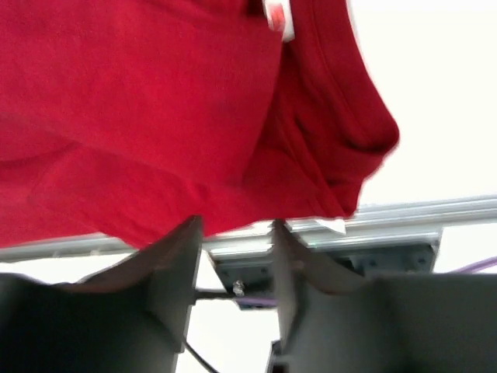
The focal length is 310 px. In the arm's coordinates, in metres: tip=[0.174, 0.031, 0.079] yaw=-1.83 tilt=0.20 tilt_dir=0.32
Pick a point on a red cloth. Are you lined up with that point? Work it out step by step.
Red cloth: pixel (154, 93)
Where the gripper would land: (248, 163)
Error right in the image ~ -0.054 m
Error up in the image ~ 0.039 m
Image right, in the arm's axes = (cos(yaw), sin(yaw)) = (cos(-1.83), sin(-1.83)) = (-0.256, -0.967)
Image up, in the arm's axes = (-sin(yaw), cos(yaw)) = (0.967, -0.256)
Move = error right * image right + error up * image up = -0.054 * (-0.256, -0.967) + 0.039 * (0.967, -0.256) = (0.052, 0.042) m
New position = tip + move = (0.174, 0.031) + (0.052, 0.042) = (0.226, 0.073) m
Distance to move = sqrt(0.052**2 + 0.042**2) = 0.067 m
Lined up (within 0.02 m)? 0.067 >= 0.02, so no
